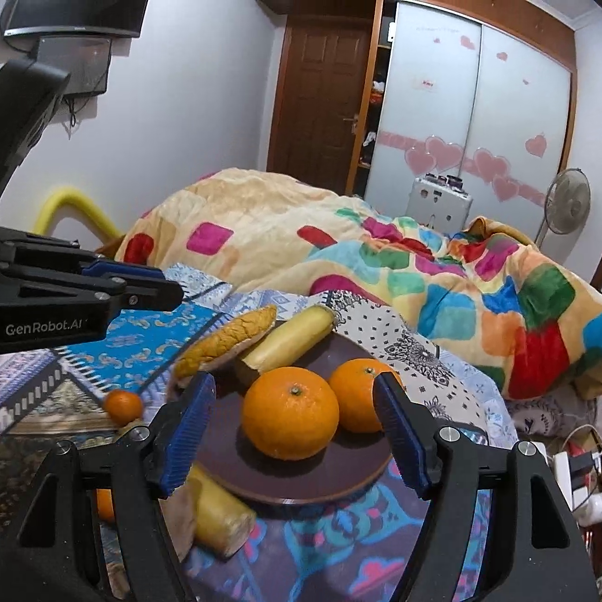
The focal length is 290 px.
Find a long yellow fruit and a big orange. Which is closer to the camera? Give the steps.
Long yellow fruit: pixel (294, 337), depth ≈ 25.1 cm
Big orange: pixel (291, 408), depth ≈ 16.6 cm
Comparison: 16.6 < 25.1
Closer: big orange
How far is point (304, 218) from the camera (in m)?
0.686
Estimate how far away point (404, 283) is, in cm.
51.6
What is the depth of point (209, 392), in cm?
10.6
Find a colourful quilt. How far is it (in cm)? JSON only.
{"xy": [484, 295], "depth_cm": 53.6}
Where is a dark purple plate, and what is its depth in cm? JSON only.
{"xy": [353, 460], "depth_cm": 18.3}
